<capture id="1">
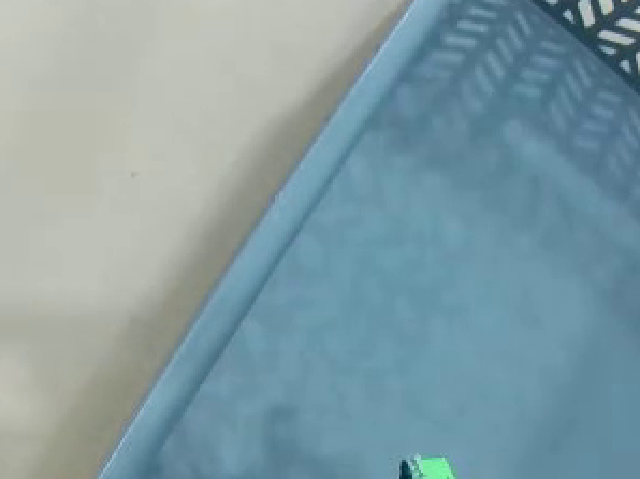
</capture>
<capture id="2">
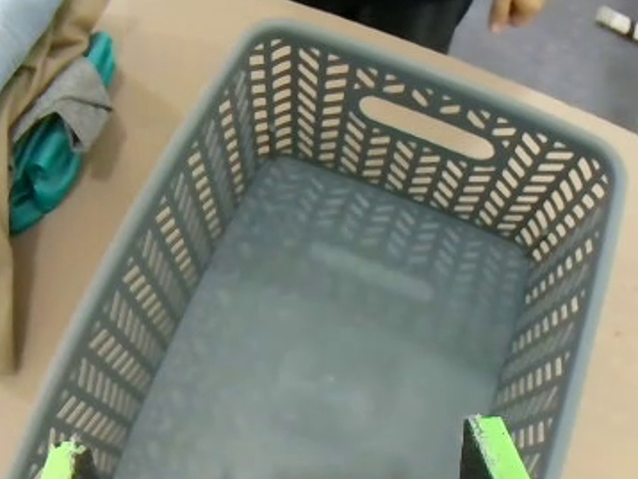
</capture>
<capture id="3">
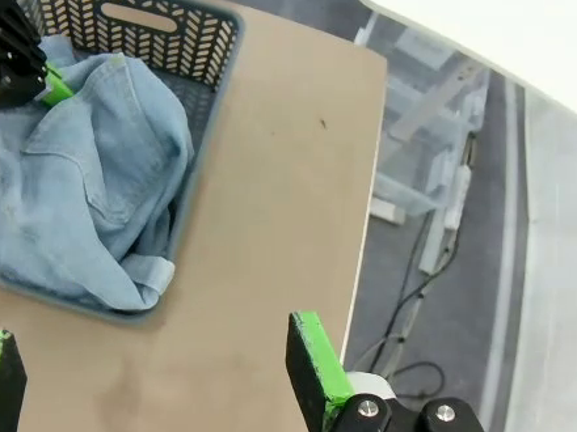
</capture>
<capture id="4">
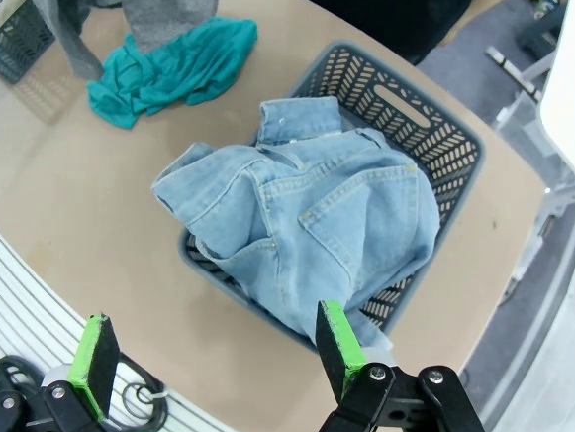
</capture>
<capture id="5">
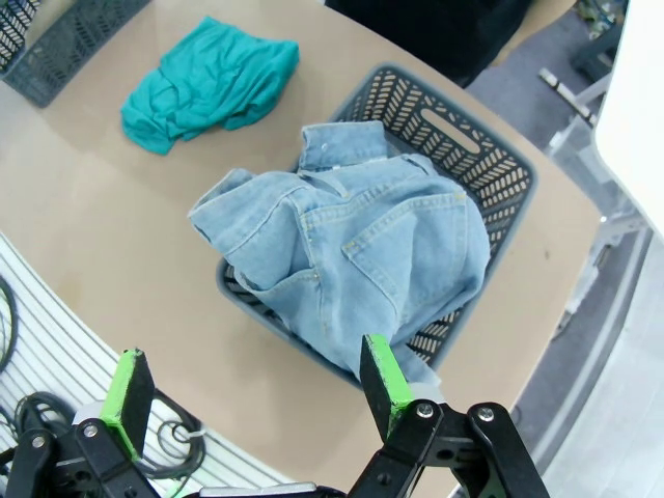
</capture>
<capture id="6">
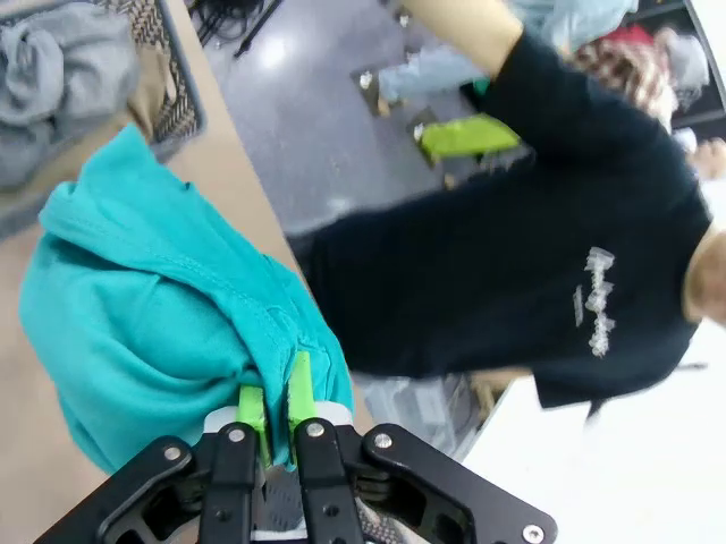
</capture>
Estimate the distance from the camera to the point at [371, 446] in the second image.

370 mm

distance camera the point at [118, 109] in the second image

467 mm

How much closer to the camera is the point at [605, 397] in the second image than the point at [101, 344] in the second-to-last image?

168 mm

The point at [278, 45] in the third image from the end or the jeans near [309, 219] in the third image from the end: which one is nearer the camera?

the jeans near [309, 219] in the third image from the end

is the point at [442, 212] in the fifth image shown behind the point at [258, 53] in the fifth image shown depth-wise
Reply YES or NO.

NO

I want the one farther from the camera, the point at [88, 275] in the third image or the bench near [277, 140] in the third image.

the bench near [277, 140] in the third image

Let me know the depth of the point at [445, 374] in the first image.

267 mm

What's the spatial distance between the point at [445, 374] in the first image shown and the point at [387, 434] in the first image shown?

30 mm

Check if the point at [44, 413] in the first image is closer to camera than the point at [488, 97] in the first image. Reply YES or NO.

YES

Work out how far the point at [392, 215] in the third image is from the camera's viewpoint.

1568 mm

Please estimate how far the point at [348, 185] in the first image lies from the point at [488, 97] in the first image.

70 mm

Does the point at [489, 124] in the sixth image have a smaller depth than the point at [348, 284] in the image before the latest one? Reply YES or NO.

NO

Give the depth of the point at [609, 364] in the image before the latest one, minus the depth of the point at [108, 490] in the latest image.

1243 mm

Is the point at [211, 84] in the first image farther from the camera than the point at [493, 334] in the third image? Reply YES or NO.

NO

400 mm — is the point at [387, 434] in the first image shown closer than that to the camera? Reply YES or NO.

YES

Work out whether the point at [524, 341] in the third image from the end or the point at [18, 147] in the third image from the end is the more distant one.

the point at [524, 341] in the third image from the end

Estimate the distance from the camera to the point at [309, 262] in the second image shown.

419 mm

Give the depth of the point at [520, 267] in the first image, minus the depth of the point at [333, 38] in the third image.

-316 mm

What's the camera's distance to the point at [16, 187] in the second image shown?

404 mm

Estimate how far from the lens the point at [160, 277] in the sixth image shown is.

122 mm

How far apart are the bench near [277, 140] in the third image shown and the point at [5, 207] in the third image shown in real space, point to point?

314 mm

